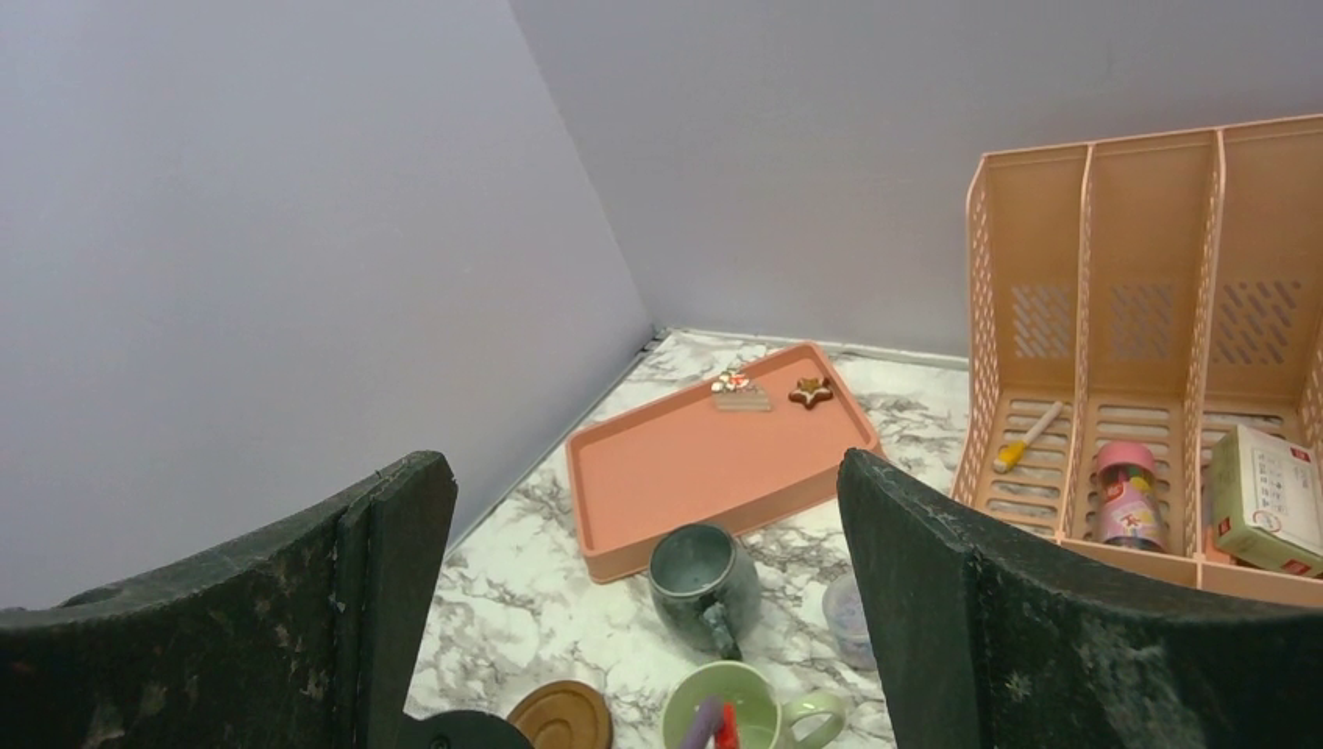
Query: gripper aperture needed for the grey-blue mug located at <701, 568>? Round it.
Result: Around 10 centimetres
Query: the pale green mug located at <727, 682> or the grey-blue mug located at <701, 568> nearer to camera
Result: The pale green mug
